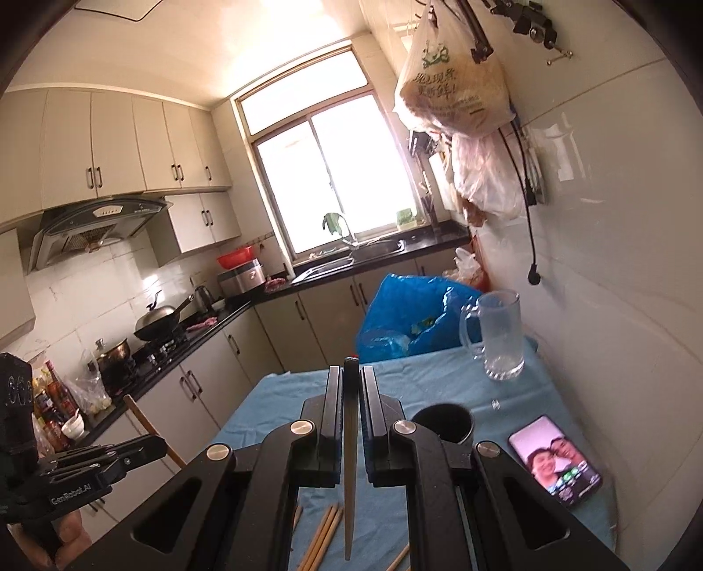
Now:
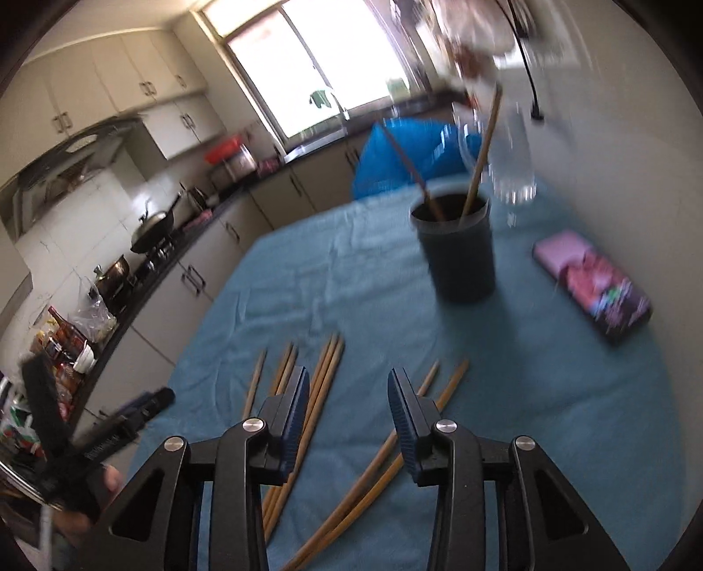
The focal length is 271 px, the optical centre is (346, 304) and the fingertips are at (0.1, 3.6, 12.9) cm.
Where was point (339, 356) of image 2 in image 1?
[338, 521]
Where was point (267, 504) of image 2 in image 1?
out of view
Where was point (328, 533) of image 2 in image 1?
out of view
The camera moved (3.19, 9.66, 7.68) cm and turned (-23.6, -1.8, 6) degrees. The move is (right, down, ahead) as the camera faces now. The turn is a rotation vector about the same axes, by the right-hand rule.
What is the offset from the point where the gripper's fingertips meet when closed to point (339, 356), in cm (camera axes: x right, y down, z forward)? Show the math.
Match in image 1: (338, 521)
Lens distortion: too large to triangulate
Depth by eye ≈ 29.8 cm
Right of the camera = (x - centre x) · depth / focal length = (339 - 346) · 29.8 / 271 = -0.8 cm
Down from the camera = (y - centre y) · depth / focal length = (356 - 304) · 29.8 / 271 = 5.7 cm
From the fingertips = (right, down, depth) - fingertips = (-0.8, 5.7, 29.8) - (0.1, 3.6, 12.9) = (-0.9, 2.1, 16.9) cm
Would closing now pinch that exact spot? no
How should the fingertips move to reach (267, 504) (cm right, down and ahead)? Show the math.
Match in image 1: out of view, so can't triangulate
Depth by eye ≈ 19.2 cm
Right of the camera ≈ -7.3 cm
Down from the camera ≈ 18.5 cm
From the fingertips = (right, down, depth) - fingertips = (-7.3, 18.5, 19.2) - (0.1, 3.6, 12.9) = (-7.4, 14.9, 6.3) cm
Would closing now pinch that exact spot? no
